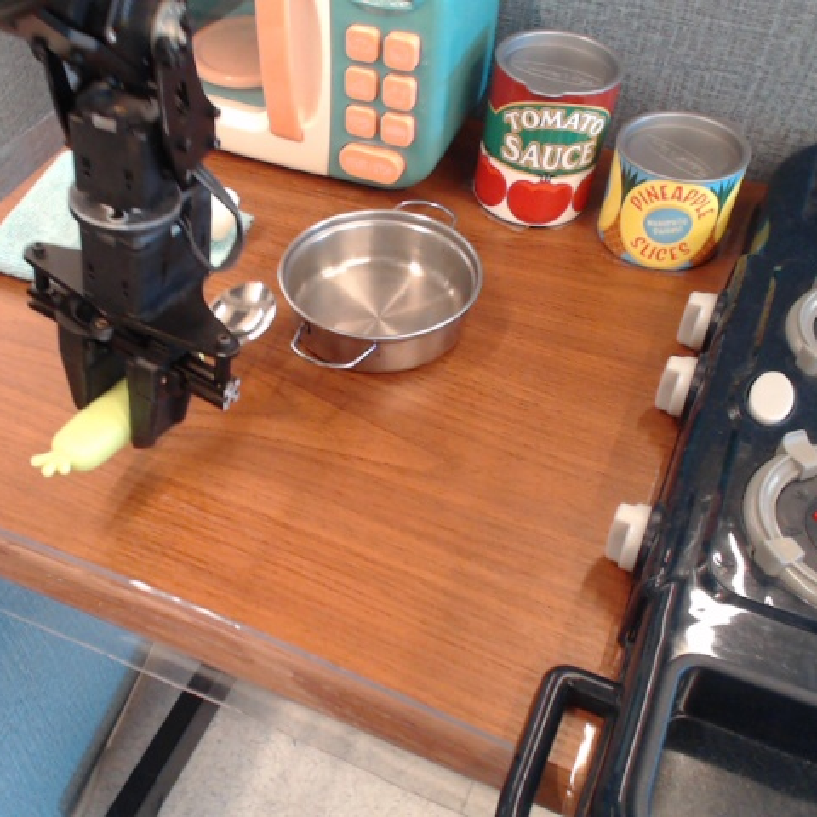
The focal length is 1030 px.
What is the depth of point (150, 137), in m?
0.343
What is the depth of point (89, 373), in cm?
42.7
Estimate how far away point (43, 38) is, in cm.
29.1
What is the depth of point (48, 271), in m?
0.406
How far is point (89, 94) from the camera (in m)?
0.352
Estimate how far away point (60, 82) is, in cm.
34.3
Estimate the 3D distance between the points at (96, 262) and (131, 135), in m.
0.060
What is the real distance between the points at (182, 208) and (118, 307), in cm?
4.5
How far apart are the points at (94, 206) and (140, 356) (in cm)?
7.0
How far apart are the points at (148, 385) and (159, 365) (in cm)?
1.1
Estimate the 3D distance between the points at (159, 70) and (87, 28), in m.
0.035
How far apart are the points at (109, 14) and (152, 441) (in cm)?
18.7
